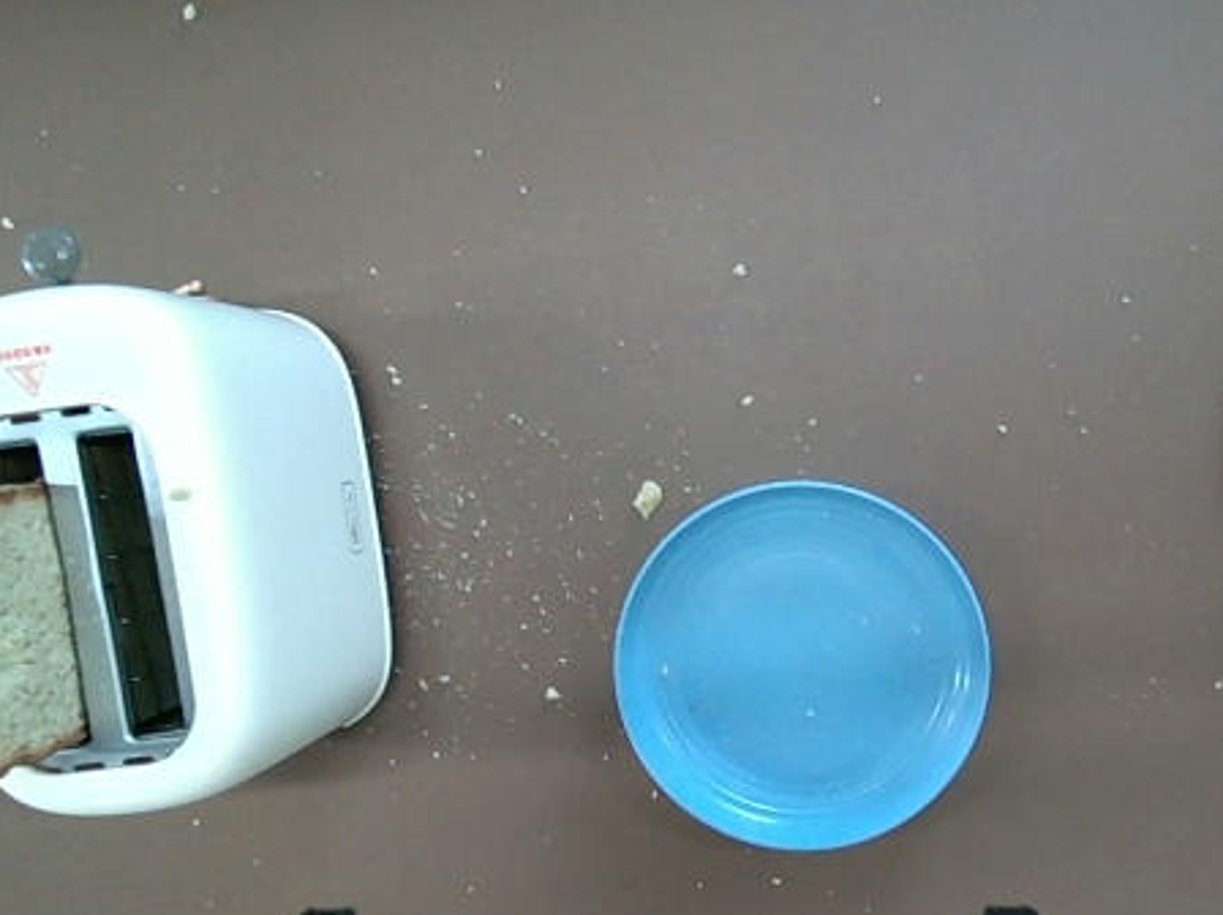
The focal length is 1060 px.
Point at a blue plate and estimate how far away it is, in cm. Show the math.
Pixel: (802, 671)
Edge pixels: (616, 665), (990, 665)
Apparent size = 990 − 616 = 374 px
Physical size ≈ 19.6 cm
Depth = focal length × physical size ÷ apparent size = 1060 × 19.6 ÷ 374 = 55.6 cm
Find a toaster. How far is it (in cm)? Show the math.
Pixel: (192, 426)
Edge pixels: (105, 286), (207, 794)
Apparent size = √((207 − 105)² + (794 − 286)²) = 518 px
Physical size ≈ 21.1 cm
Depth = focal length × physical size ÷ apparent size = 1060 × 21.1 ÷ 518 = 43.2 cm
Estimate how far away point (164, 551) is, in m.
0.42
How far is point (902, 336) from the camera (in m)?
0.56
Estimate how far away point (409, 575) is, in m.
0.59
